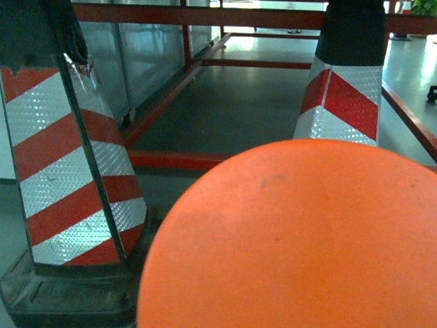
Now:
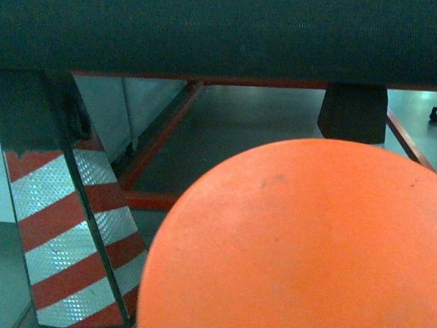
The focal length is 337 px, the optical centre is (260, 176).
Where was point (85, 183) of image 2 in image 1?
[81, 106]
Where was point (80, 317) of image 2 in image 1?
[76, 253]
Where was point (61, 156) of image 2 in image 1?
[57, 74]
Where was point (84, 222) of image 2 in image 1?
[80, 148]
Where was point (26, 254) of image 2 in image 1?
[21, 183]
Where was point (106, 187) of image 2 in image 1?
[102, 119]
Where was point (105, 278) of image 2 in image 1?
[101, 211]
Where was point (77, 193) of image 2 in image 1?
[73, 115]
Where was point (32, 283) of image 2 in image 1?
[28, 216]
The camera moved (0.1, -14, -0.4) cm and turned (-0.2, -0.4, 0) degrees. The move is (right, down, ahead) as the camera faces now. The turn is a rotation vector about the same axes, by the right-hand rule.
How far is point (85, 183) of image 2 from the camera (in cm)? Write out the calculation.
Match in image 1: (81, 106)
Lens distortion: small
Corrected for the turn = (81, 106) rotated by (0.2, 0.4, 0) degrees = (84, 105)
Disparity in y = 105 - 183 = -78 px
Pixels from centre = 105 - 176 = -71 px
Depth = (focal length · move down - pixels from centre · move ahead) / disparity = (337 · (-14) - (-71) · (-0.4)) / (-78) = (-4718 - 28.4) / (-78) = -4746.4 / (-78) = 60.9 cm
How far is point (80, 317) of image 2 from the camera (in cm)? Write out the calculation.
Match in image 1: (76, 253)
Lens distortion: small
Corrected for the turn = (76, 253) rotated by (0.2, 0.4, 0) degrees = (79, 251)
Disparity in y = 251 - 317 = -66 px
Pixels from centre = 251 - 176 = 75 px
Depth = (focal length · move down - pixels from centre · move ahead) / disparity = (337 · (-14) - 75 · (-0.4)) / (-66) = (-4718 - (-30)) / (-66) = -4688 / (-66) = 71.0 cm
